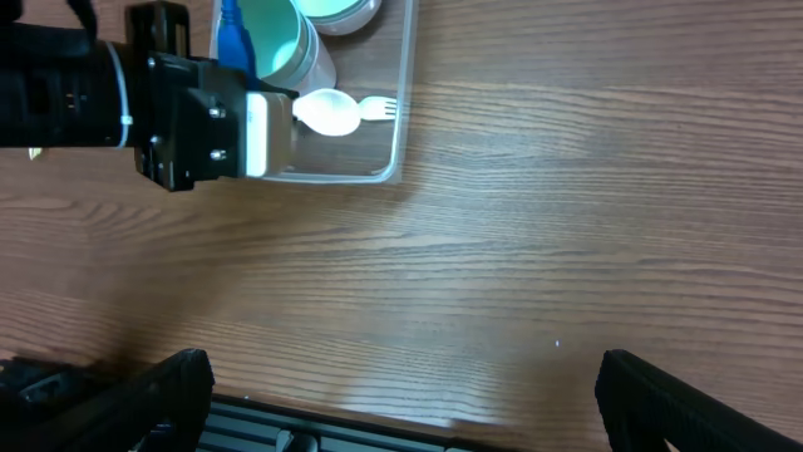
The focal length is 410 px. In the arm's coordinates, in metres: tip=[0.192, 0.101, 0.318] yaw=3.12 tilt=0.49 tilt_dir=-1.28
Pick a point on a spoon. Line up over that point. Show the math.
Spoon: at (328, 108)
Spot straight below the gripper: (450, 268)
Offset right in the picture ≈ -0.086 m
Offset up in the picture ≈ 0.127 m
Picture right, in the arm's axes = (cos(yaw), sin(yaw)) = (cos(3.12), sin(3.12)) = (-1.000, 0.022)
Picture up, in the arm's axes = (-sin(yaw), cos(yaw)) = (-0.022, -1.000)
Move = offset right · picture right + offset up · picture up = -0.086 · (-1.000, 0.022) + 0.127 · (-0.022, -1.000) = (0.083, -0.129) m
New position = tip + move = (0.192, 0.101) + (0.083, -0.129) = (0.275, -0.028) m
Distance to move = √(0.083² + (-0.129)²) = 0.153 m
Lined up to begin with (within 0.02 m)? 0.153 ≥ 0.02, so no
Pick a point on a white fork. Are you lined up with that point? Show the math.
White fork: at (378, 107)
Spot straight below the gripper: (450, 268)
Offset right in the picture ≈ -0.075 m
Offset up in the picture ≈ 0.167 m
Picture right, in the arm's axes = (cos(yaw), sin(yaw)) = (cos(3.12), sin(3.12)) = (-1.000, 0.022)
Picture up, in the arm's axes = (-sin(yaw), cos(yaw)) = (-0.022, -1.000)
Move = offset right · picture right + offset up · picture up = -0.075 · (-1.000, 0.022) + 0.167 · (-0.022, -1.000) = (0.071, -0.169) m
New position = tip + move = (0.192, 0.101) + (0.071, -0.169) = (0.263, -0.068) m
Distance to move = √(0.071² + (-0.169)²) = 0.183 m
Lined up (within 0.02 m)? 0.183 ≥ 0.02, so no
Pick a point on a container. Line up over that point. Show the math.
Container: at (360, 157)
Spot straight below the gripper: (450, 268)
Offset right in the picture ≈ -0.098 m
Offset up in the picture ≈ 0.119 m
Picture right, in the arm's axes = (cos(yaw), sin(yaw)) = (cos(3.12), sin(3.12)) = (-1.000, 0.022)
Picture up, in the arm's axes = (-sin(yaw), cos(yaw)) = (-0.022, -1.000)
Move = offset right · picture right + offset up · picture up = -0.098 · (-1.000, 0.022) + 0.119 · (-0.022, -1.000) = (0.095, -0.121) m
New position = tip + move = (0.192, 0.101) + (0.095, -0.121) = (0.287, -0.020) m
Distance to move = √(0.095² + (-0.121)²) = 0.154 m
Lined up to begin with (within 0.02 m)? 0.154 ≥ 0.02, so no
